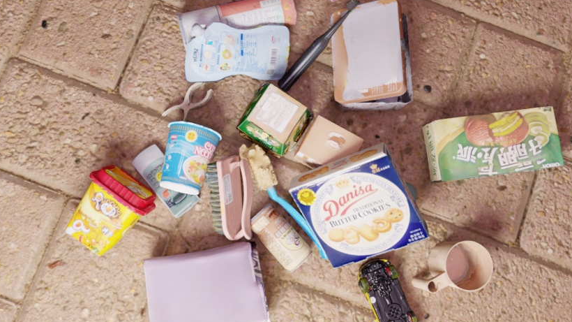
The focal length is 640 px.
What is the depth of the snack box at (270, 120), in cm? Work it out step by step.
Edge pixels: (248, 104), (300, 139)
True size ≈ 11.2 cm
Size in pixels = √((300 - 248)² + (139 - 104)²) = 63 px
Depth = focal length × true size / size in pixels = 640 × 11.2 / 63 = 113.8 cm
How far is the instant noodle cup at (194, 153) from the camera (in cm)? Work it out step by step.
Edge pixels: (198, 124), (179, 192)
True size ≈ 12.4 cm
Size in pixels = √((198 - 179)² + (192 - 124)²) = 71 px
Depth = focal length × true size / size in pixels = 640 × 12.4 / 71 = 111.8 cm
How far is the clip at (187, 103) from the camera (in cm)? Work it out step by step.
Edge pixels: (165, 116), (201, 82)
True size ≈ 9.2 cm
Size in pixels = √((201 - 165)² + (116 - 82)²) = 50 px
Depth = focal length × true size / size in pixels = 640 × 9.2 / 50 = 117.8 cm
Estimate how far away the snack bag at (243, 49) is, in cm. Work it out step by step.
Edge pixels: (185, 52), (289, 52)
True size ≈ 18.9 cm
Size in pixels = 289 - 185 = 104 px
Depth = focal length × true size / size in pixels = 640 × 18.9 / 104 = 116.3 cm
